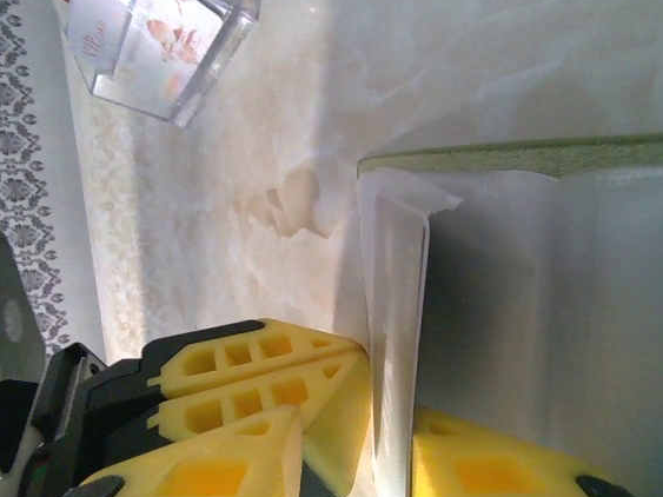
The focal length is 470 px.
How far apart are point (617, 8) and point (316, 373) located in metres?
0.109

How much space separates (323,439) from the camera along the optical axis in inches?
4.66

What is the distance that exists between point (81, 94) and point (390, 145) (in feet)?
1.628

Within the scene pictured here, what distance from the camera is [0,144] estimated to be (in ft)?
1.953

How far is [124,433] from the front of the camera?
12.6 centimetres

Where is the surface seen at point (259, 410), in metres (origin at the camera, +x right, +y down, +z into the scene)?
(-0.019, 0.044, 0.125)

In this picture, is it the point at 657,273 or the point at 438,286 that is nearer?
the point at 657,273

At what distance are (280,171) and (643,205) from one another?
0.134m

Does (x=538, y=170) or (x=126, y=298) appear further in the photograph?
(x=126, y=298)

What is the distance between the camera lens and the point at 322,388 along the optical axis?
4.98 inches

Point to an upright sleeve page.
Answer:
(395, 272)

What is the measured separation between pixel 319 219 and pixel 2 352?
0.100 metres

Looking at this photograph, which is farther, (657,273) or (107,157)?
(107,157)

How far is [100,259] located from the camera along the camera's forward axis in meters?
0.559

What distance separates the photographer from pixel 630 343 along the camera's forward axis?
0.264ft

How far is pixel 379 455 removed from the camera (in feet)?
0.459

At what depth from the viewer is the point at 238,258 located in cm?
23.2

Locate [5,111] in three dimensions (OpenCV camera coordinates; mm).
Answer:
(-412, -173, 595)
